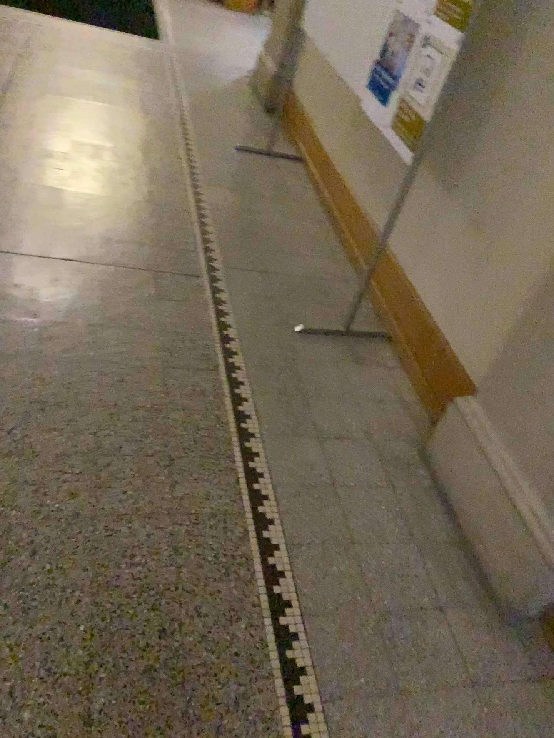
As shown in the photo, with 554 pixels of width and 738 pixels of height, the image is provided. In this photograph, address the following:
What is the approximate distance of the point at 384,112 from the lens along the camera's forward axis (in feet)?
7.40

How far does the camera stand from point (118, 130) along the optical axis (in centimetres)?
359

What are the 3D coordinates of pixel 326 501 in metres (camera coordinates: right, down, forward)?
(0.15, 0.42, 1.81)

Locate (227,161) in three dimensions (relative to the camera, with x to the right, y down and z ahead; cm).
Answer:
(-29, -120, 365)

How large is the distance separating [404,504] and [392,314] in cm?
99

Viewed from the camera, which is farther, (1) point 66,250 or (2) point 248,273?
(2) point 248,273

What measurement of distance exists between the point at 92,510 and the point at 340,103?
2.64 meters

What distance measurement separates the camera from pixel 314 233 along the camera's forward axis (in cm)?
319

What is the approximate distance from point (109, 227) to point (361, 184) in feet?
4.15

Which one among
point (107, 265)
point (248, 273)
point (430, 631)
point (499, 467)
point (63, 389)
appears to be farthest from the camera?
point (248, 273)

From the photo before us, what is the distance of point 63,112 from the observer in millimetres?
3580

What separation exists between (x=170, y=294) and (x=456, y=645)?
1.60 m

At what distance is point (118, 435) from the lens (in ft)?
5.91

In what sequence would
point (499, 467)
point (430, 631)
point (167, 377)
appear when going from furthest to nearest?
1. point (167, 377)
2. point (499, 467)
3. point (430, 631)

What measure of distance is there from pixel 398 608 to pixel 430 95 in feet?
5.20

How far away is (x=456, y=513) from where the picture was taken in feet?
6.17

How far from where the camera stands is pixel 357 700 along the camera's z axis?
139 centimetres

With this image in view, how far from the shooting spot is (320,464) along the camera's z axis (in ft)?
6.32

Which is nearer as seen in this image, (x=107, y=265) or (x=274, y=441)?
(x=274, y=441)

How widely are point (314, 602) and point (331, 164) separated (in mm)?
2636

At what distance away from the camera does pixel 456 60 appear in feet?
7.18

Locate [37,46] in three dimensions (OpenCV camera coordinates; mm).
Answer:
(-1715, -2267, 4387)
